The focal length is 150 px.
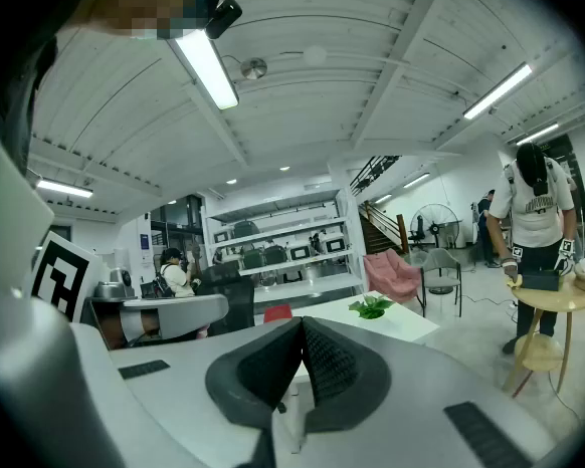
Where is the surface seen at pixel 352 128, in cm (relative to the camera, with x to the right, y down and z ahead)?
(96.0, -177.3, 213.5)

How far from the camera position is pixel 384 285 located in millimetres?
1660

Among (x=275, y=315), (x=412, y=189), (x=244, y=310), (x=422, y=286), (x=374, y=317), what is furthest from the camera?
(x=412, y=189)

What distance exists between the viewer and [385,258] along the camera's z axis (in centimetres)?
215.9

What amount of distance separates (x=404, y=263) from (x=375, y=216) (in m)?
4.214

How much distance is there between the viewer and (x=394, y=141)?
2.416m

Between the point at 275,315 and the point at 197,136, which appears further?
the point at 197,136

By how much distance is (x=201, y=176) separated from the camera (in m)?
2.584

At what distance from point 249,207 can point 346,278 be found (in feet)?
5.535

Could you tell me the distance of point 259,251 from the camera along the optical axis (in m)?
2.047

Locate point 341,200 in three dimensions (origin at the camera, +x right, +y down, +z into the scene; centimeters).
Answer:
(77.3, -54.5, 232.5)

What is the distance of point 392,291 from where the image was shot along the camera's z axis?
155.9 centimetres

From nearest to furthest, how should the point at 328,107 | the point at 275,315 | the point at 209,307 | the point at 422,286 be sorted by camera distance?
the point at 209,307
the point at 275,315
the point at 422,286
the point at 328,107

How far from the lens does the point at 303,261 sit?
1.829m

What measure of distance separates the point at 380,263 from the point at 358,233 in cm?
61.0

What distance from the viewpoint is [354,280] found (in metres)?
1.901

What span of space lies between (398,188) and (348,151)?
3.650m

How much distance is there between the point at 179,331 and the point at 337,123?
2.756 metres

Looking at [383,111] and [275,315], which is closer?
[275,315]

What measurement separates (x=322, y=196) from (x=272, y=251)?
106.5 cm

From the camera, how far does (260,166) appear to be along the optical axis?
8.304ft

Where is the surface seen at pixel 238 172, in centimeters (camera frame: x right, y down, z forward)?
(-95.3, -109.6, 253.8)

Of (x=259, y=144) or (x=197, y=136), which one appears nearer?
(x=197, y=136)
